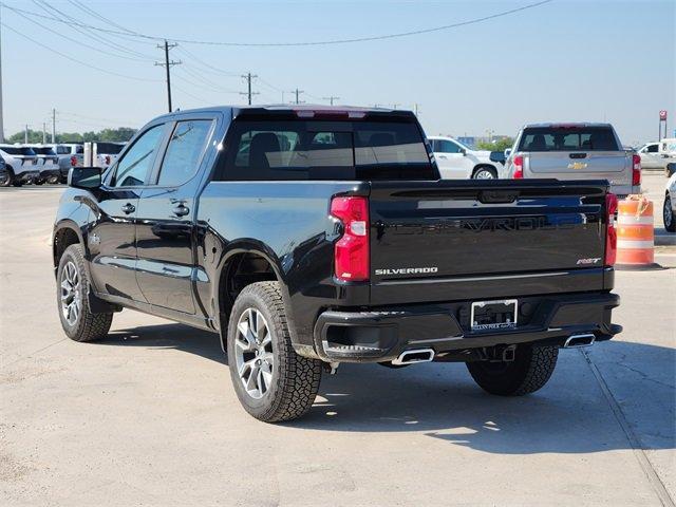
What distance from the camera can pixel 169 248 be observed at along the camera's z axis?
7168 millimetres

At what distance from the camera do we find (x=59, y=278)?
9.03 meters

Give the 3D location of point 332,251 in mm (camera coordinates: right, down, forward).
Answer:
(-31, -9, 5445)

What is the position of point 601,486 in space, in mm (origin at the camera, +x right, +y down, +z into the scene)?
(1303, 1152, 5012)

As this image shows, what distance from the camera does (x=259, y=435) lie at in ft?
19.3

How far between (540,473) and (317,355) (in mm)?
1342

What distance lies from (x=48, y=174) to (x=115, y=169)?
127ft

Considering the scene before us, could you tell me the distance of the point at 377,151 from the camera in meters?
7.56

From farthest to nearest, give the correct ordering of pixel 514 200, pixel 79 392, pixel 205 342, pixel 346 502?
pixel 205 342
pixel 79 392
pixel 514 200
pixel 346 502

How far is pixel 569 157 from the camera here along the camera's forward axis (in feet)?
54.6

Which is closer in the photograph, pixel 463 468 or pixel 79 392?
pixel 463 468

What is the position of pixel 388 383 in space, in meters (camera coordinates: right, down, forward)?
(0.36, 0.94, 7.33)

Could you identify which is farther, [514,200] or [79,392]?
[79,392]

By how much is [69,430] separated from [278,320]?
143 centimetres

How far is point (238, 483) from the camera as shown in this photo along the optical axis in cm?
505

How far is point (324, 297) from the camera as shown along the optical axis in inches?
216

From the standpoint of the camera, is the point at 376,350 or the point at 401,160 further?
the point at 401,160

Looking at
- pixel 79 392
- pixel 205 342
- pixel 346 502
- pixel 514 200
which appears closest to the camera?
pixel 346 502

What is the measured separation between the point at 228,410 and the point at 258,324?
2.28ft

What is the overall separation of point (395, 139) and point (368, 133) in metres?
0.27

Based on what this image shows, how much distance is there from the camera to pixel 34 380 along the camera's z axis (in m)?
7.33

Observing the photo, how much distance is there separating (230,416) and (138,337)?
9.93 feet

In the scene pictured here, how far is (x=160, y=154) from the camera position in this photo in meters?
7.62
